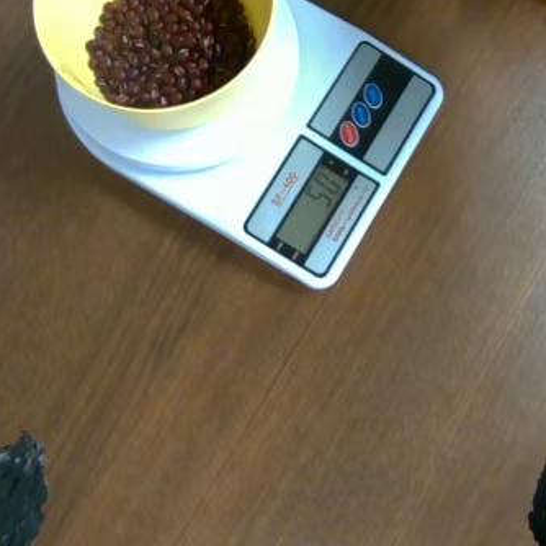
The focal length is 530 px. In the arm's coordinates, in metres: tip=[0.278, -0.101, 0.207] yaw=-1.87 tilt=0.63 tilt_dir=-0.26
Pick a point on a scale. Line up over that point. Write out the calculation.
Scale: pixel (281, 174)
Spot straight below the gripper: (304, 415)
Error right in the picture ≈ -0.015 m
Error up in the picture ≈ 0.140 m
Picture right, in the arm's axes = (cos(yaw), sin(yaw)) = (cos(-1.87), sin(-1.87)) = (-0.295, -0.956)
Picture up, in the arm's axes = (-sin(yaw), cos(yaw)) = (0.956, -0.295)
Move = error right × picture right + error up × picture up = -0.015 × (-0.295, -0.956) + 0.140 × (0.956, -0.295) = (0.138, -0.027) m
Target = tip + move = (0.278, -0.101) + (0.138, -0.027) = (0.416, -0.128) m
Length of the move = √(0.138² + (-0.027)²) = 0.141 m
Lined up already (within 0.02 m)? 0.141 ≥ 0.02, so no
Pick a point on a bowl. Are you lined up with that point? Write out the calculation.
Bowl: pixel (66, 43)
Spot straight below the gripper: (304, 415)
Error right in the picture ≈ -0.125 m
Error up in the picture ≈ 0.191 m
Picture right, in the arm's axes = (cos(yaw), sin(yaw)) = (cos(-1.87), sin(-1.87)) = (-0.295, -0.956)
Picture up, in the arm's axes = (-sin(yaw), cos(yaw)) = (0.956, -0.295)
Move = error right × picture right + error up × picture up = -0.125 × (-0.295, -0.956) + 0.191 × (0.956, -0.295) = (0.219, 0.063) m
Target = tip + move = (0.278, -0.101) + (0.219, 0.063) = (0.497, -0.038) m
Length of the move = √(0.219² + 0.063²) = 0.228 m
Lined up (within 0.02 m)? 0.228 ≥ 0.02, so no
